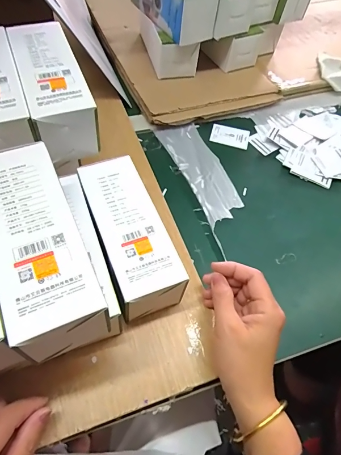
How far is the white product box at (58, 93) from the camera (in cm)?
41.7
